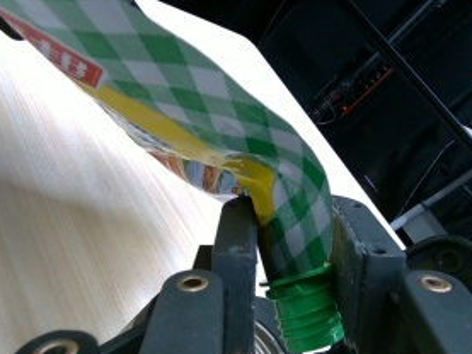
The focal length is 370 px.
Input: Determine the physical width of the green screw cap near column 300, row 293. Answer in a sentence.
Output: The physical width of the green screw cap near column 300, row 293 comes out to 1.5 cm.
